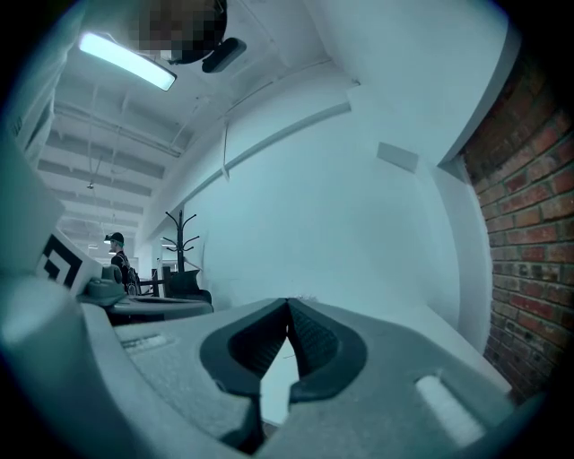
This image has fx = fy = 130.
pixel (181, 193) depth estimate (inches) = 73.6
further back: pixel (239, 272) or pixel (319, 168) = pixel (239, 272)
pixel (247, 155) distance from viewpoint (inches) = 49.2
